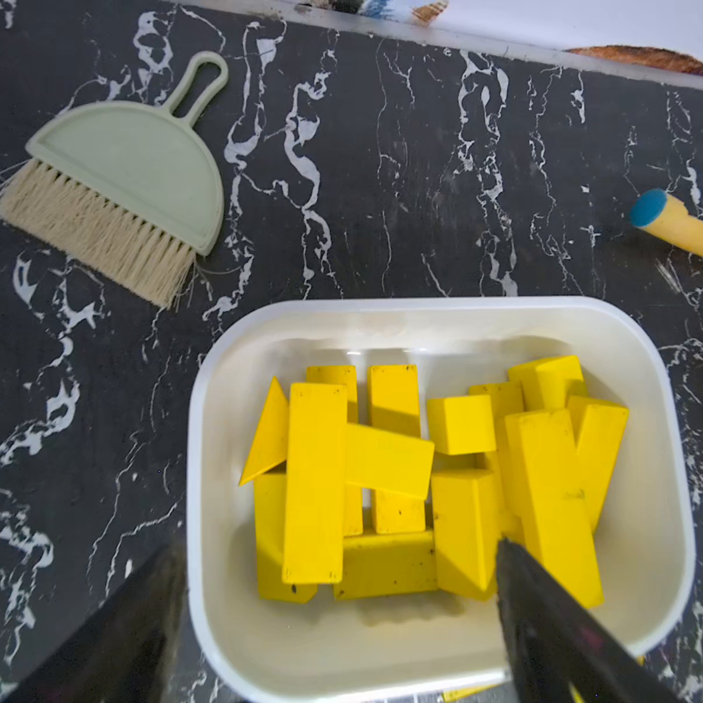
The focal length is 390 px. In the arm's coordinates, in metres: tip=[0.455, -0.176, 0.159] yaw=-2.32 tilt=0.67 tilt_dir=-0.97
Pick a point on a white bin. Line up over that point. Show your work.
White bin: at (396, 645)
Spot straight below the gripper: (310, 491)
Offset right in the picture ~ 0.043 m
Offset up in the picture ~ -0.070 m
Picture right, in the arm's axes = (cos(yaw), sin(yaw)) = (cos(-2.32), sin(-2.32)) = (-0.681, -0.732)
Picture up, in the arm's axes = (-sin(yaw), cos(yaw)) = (0.732, -0.681)
Move = offset right * picture right + offset up * picture up = 0.043 * (-0.681, -0.732) + (-0.070) * (0.732, -0.681) = (-0.081, 0.016) m
Target = tip + move = (0.455, -0.176) + (-0.081, 0.016) = (0.374, -0.160) m
Length of the move = sqrt((-0.081)**2 + 0.016**2) = 0.083 m
Lined up before the move (within 0.02 m)? 0.083 >= 0.02, so no
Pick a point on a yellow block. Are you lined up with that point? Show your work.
Yellow block: at (318, 403)
Spot straight below the gripper: (310, 491)
Offset right in the picture ~ 0.004 m
Offset up in the picture ~ 0.040 m
Picture right, in the arm's axes = (cos(yaw), sin(yaw)) = (cos(-2.32), sin(-2.32)) = (-0.681, -0.732)
Picture up, in the arm's axes = (-sin(yaw), cos(yaw)) = (0.732, -0.681)
Move = offset right * picture right + offset up * picture up = 0.004 * (-0.681, -0.732) + 0.040 * (0.732, -0.681) = (0.027, -0.030) m
Target = tip + move = (0.455, -0.176) + (0.027, -0.030) = (0.482, -0.206) m
Length of the move = sqrt(0.027**2 + (-0.030)**2) = 0.040 m
Lined up (within 0.02 m)? 0.040 >= 0.02, so no
